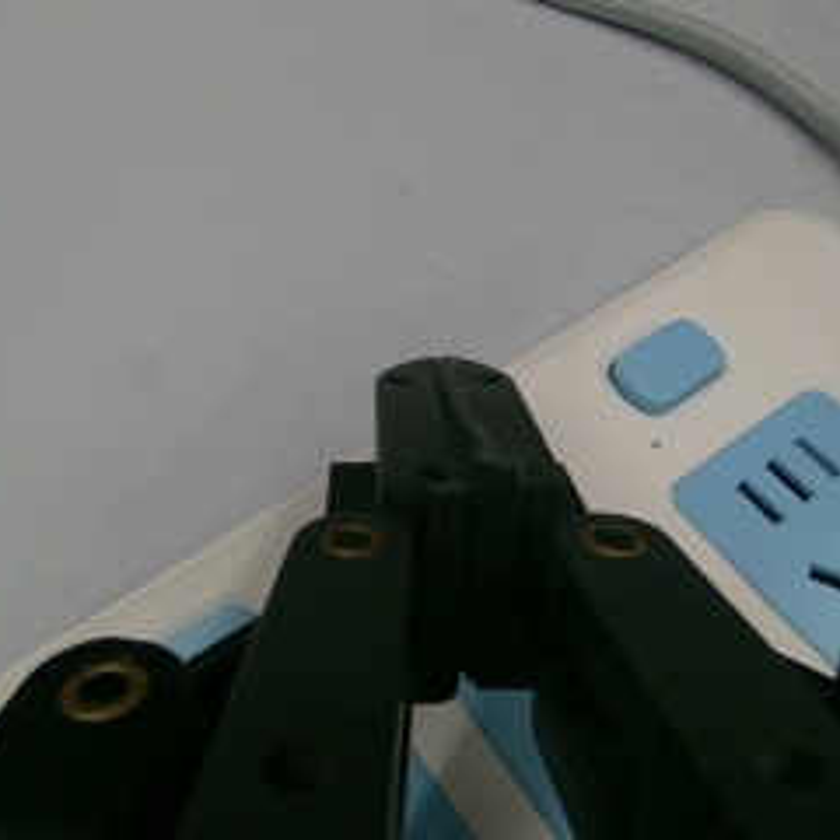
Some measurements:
[request] Looking at the small blue square button, how wide is it? Reply in plain English.
[reply] Side to side, the width of the small blue square button is about 0.011 m.
[request] Can you tell how far the small blue square button is from the camera? Reply in plain English.
[reply] From where the picture was taken, the small blue square button is about 0.118 m away.
